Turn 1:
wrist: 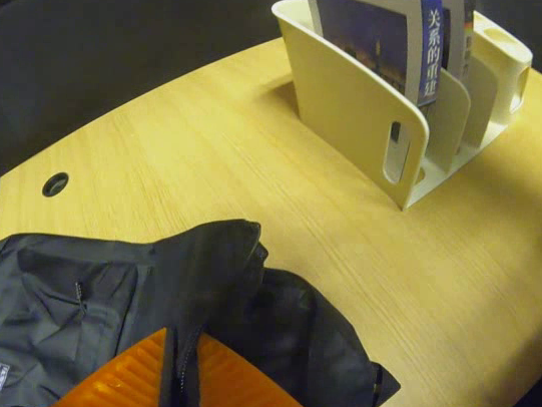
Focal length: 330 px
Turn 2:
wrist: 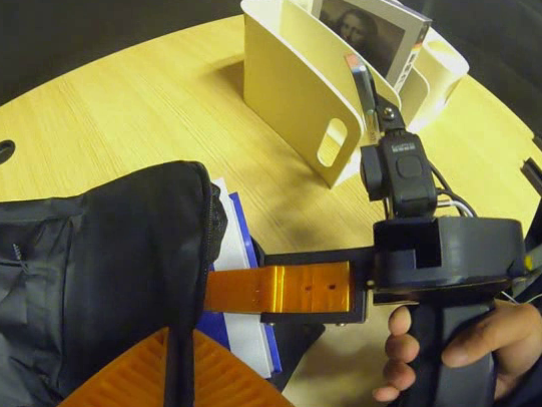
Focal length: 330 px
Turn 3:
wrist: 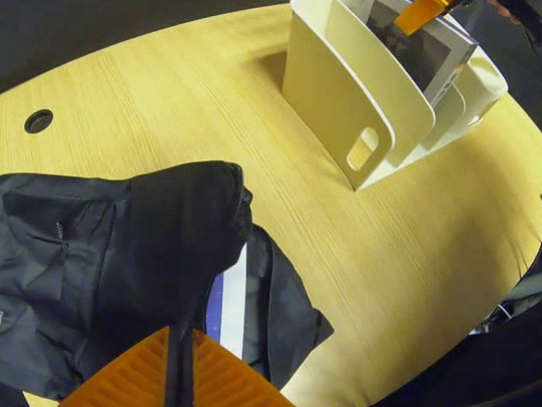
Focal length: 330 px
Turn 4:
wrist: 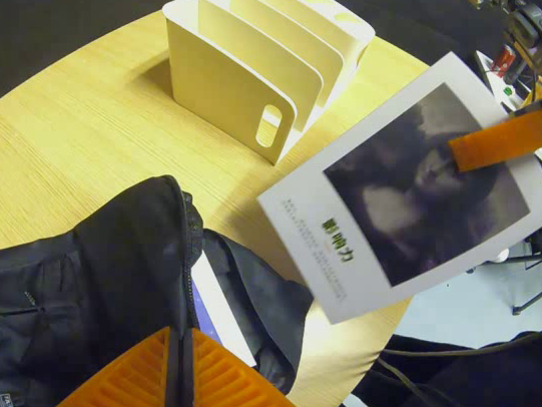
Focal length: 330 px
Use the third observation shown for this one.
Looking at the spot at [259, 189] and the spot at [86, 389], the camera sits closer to the spot at [86, 389].
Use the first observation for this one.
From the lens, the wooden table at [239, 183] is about 41.5 cm away.
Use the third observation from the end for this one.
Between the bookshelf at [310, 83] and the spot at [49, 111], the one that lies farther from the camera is the spot at [49, 111].
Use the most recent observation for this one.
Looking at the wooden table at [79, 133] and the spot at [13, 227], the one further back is the wooden table at [79, 133].
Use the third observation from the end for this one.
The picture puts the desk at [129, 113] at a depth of 47.7 cm.
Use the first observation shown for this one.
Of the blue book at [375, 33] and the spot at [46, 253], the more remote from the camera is the spot at [46, 253].
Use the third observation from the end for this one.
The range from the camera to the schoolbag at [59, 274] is 27.6 cm.
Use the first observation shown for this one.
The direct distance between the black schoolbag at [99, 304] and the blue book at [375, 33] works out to 41.2 cm.
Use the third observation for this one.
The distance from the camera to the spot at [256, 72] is 56.2 cm.
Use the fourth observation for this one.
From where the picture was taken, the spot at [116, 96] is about 51.4 cm away.
